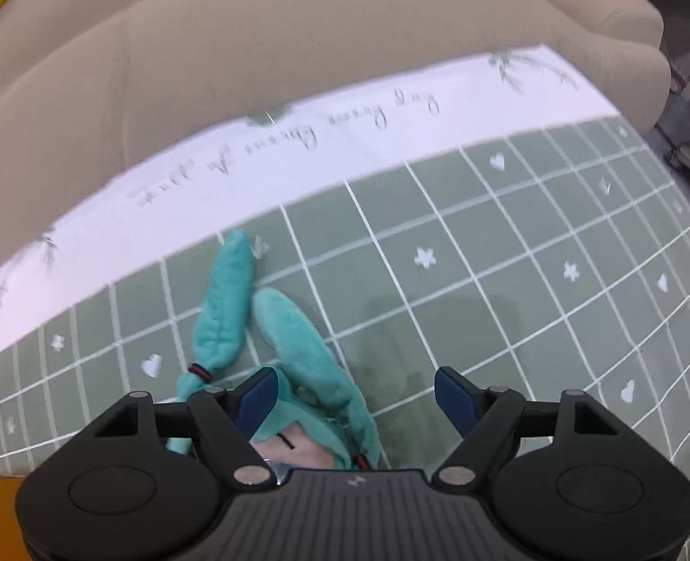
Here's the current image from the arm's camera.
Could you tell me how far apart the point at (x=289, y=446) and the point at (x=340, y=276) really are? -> about 10.4 cm
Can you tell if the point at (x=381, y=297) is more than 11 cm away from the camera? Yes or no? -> yes
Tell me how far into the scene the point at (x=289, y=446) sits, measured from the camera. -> about 14.9 cm
